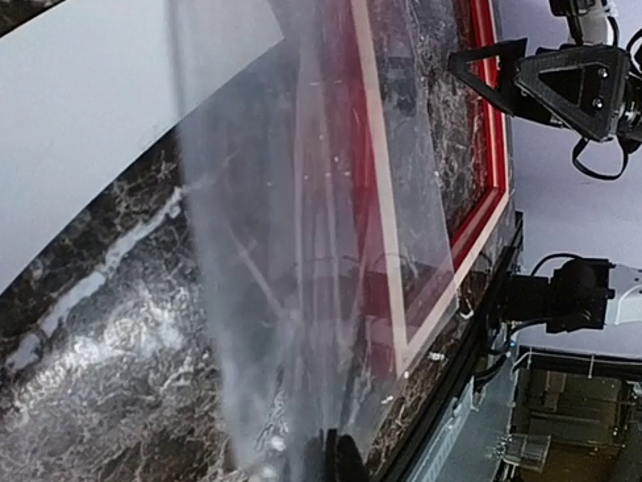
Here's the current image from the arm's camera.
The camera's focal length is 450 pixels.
Input: Checking: how far is the spot at pixel <582, 362> from my camera right now? Round it. Don't use digits.
Output: seventy-four centimetres
Input: Need depth of the spot at pixel <470, 140> from the camera. Round it. Don't use digits.
Output: forty-two centimetres
Input: Tell me the distance from the viewpoint to the spot at pixel <462, 349>. Round it. Don't use digits.
Output: forty-four centimetres
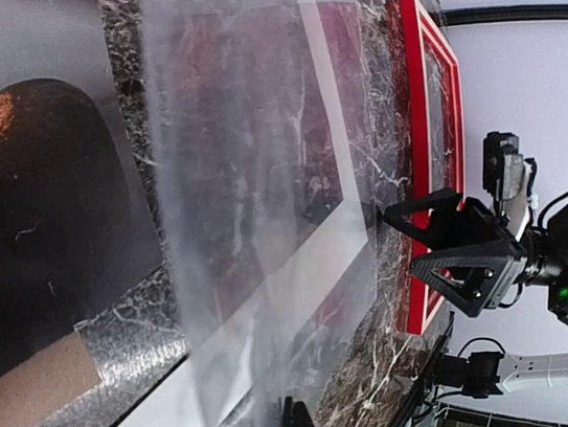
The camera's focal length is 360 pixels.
Input: Checking: how far is the spot at pixel <513, 73> from my camera right now? Round it. Don't use digits.
Output: sixty-eight centimetres
Input: Need depth of the spot at pixel <208, 88> from the camera. Round it. Don't use digits.
Output: fifteen centimetres
Input: Tell me the distance from the viewpoint to the spot at pixel <24, 54>. Round it. Don't use digits.
Output: eight centimetres
